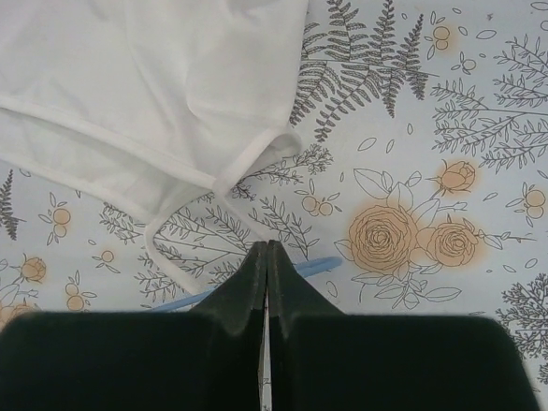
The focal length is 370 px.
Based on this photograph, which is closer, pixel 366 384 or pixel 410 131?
pixel 366 384

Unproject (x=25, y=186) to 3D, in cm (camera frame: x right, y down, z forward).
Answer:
(-17.4, -1.3, 25.3)

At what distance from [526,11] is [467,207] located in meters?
0.115

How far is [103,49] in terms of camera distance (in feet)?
0.787

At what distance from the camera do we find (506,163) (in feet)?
0.694

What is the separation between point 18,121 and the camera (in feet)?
0.825

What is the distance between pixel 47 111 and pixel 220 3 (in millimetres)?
138

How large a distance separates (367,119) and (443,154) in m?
0.049

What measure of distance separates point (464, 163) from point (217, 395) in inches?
8.40

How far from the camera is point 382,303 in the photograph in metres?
0.225

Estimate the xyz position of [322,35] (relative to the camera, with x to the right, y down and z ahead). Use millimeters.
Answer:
(29, -103, 221)

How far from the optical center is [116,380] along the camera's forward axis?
0.031m

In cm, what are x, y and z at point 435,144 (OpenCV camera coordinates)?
(9.5, -3.6, 21.6)

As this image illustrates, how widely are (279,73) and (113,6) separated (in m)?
0.120

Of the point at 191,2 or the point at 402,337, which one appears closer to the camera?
the point at 402,337

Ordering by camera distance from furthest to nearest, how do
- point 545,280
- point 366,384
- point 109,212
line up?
1. point 109,212
2. point 545,280
3. point 366,384

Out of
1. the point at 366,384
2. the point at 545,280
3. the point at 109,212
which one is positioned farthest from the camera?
the point at 109,212

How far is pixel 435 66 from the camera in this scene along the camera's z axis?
0.214 metres

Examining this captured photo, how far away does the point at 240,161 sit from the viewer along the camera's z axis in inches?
9.12

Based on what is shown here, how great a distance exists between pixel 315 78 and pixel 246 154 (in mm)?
63

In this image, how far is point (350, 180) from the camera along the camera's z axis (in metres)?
0.224

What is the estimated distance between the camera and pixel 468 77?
21.1 cm

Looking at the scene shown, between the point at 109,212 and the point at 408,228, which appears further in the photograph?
the point at 109,212
